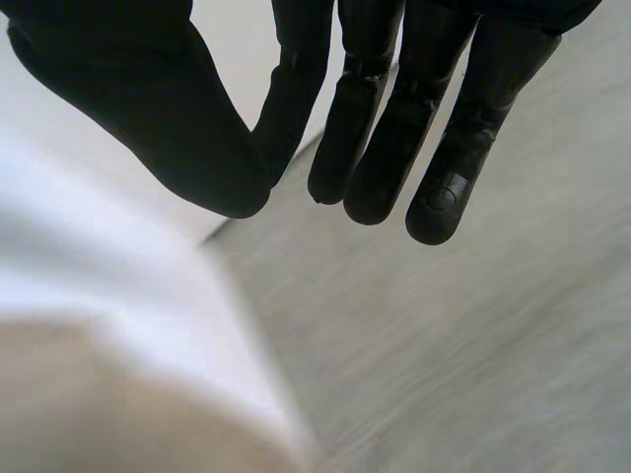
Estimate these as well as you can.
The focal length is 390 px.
### Quick one: depth of point (204, 288)? Tell me briefly.
Somewhere near 0.76 meters.

### Quick one: depth of point (539, 289)? Tell me briefly.
Somewhere near 0.57 meters.

### Quick one: depth of point (452, 260)? Tell me briefly.
Somewhere near 0.65 meters.

### Quick one: depth of point (346, 400)? Tell me briefly.
Somewhere near 0.64 meters.

### Quick one: depth of point (585, 85)? Tell me briefly.
Somewhere near 0.67 meters.

### Quick one: depth of point (612, 138)? Tell me briefly.
Somewhere near 0.61 meters.

